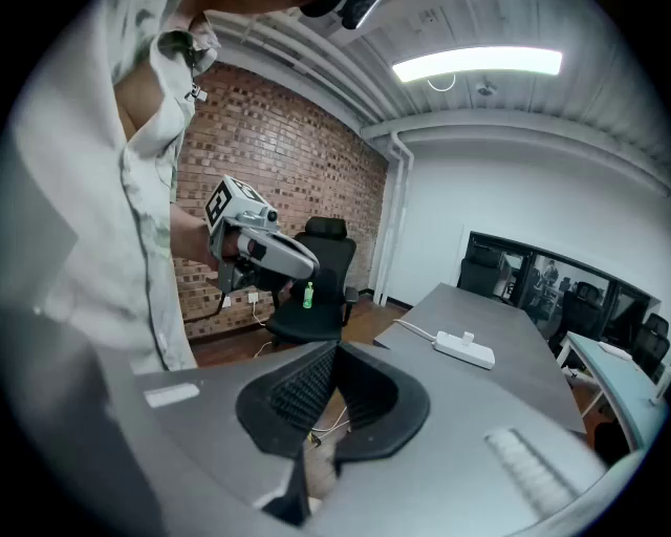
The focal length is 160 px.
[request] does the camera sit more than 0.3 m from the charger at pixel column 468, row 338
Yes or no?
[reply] Yes.
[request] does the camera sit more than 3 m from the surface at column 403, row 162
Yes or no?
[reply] No.
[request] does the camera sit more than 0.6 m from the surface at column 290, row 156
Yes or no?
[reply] Yes.
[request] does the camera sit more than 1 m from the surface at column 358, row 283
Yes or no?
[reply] Yes.
